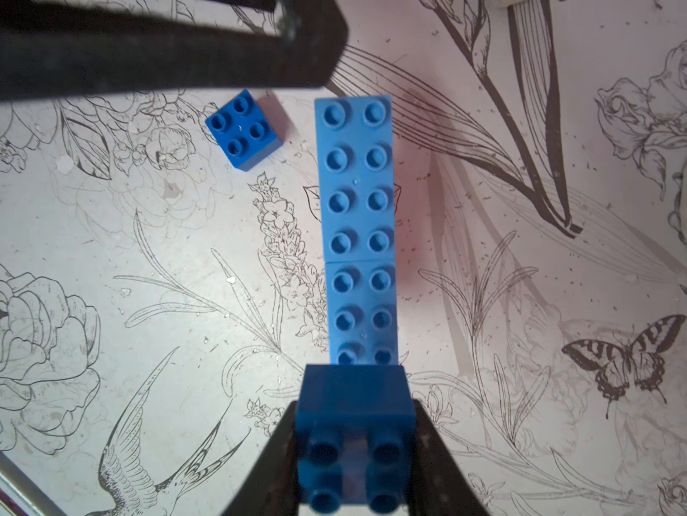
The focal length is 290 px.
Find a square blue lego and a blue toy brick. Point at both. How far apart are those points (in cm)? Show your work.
Square blue lego: at (242, 131), depth ≈ 17.5 cm
Blue toy brick: at (357, 409), depth ≈ 7.5 cm
Gap in the image plane ≈ 12.6 cm
Depth gap = 17.5 - 7.5 = 10.0 cm
Total distance = √(gap in the image plane² + depth gap²) = √(12.6² + 10.0²) = 16.1 cm
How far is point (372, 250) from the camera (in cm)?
12.3
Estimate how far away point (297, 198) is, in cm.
19.9
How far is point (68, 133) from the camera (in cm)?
19.1
